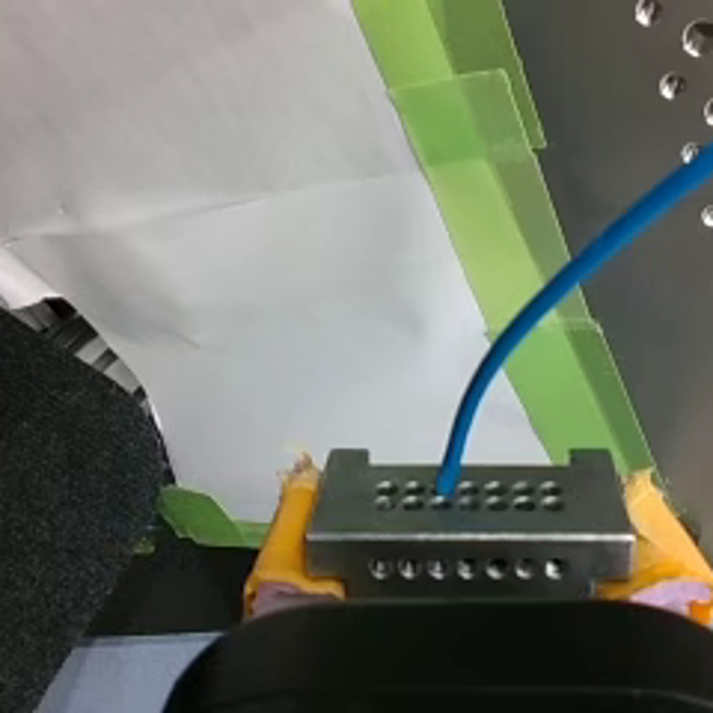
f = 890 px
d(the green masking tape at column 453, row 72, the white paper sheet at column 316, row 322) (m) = 0.140
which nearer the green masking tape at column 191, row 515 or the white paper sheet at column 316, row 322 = white paper sheet
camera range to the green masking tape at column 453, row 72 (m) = 0.252
